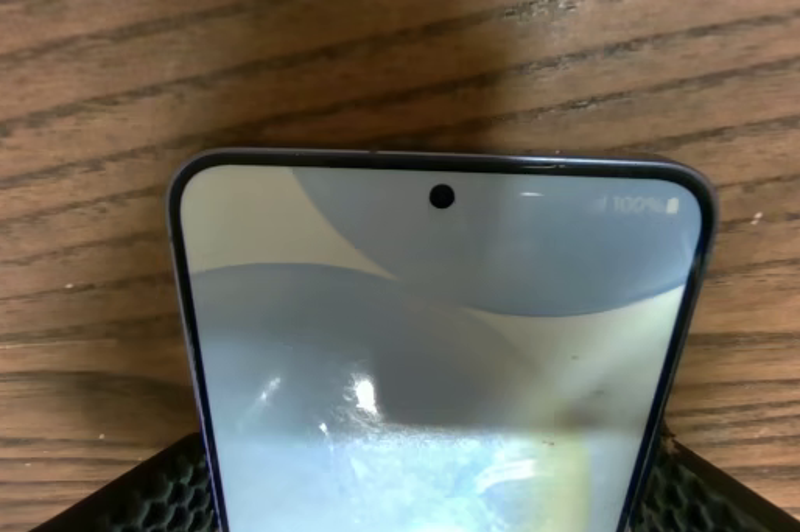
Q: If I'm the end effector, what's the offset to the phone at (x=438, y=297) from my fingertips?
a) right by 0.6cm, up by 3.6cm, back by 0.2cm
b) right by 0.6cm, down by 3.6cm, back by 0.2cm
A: a) right by 0.6cm, up by 3.6cm, back by 0.2cm
